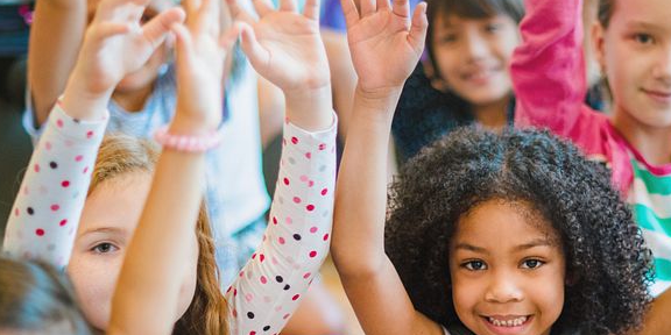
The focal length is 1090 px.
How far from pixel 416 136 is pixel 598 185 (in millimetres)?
681

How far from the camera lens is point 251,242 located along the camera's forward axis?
168cm

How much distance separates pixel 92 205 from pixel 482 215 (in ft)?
1.21

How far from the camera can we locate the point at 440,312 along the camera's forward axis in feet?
3.65

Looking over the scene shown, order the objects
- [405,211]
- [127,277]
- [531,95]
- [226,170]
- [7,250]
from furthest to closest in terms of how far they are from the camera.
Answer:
[226,170] > [531,95] > [405,211] > [7,250] > [127,277]

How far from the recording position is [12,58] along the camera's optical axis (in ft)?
5.57

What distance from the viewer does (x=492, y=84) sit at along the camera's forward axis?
1.72 m

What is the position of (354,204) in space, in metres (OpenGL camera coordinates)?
(0.02, -0.03, -0.99)

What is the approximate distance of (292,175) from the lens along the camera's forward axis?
0.96m

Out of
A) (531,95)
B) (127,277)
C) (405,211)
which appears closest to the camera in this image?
(127,277)

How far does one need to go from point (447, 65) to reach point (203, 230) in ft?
2.59

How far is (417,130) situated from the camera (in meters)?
1.77

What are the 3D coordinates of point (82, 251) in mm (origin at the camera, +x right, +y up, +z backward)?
(-230, -77, -1001)

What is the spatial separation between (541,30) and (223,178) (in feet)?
1.83

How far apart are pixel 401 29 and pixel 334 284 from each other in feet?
4.70

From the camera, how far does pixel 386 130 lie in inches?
39.2

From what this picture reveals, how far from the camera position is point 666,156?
4.51 feet

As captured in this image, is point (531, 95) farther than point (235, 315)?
Yes

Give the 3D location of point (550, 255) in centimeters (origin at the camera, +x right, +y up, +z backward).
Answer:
(21, -9, -105)

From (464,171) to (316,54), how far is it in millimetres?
215

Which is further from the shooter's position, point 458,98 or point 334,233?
point 458,98

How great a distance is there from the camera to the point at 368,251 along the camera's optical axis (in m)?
0.99

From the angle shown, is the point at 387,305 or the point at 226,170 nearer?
the point at 387,305
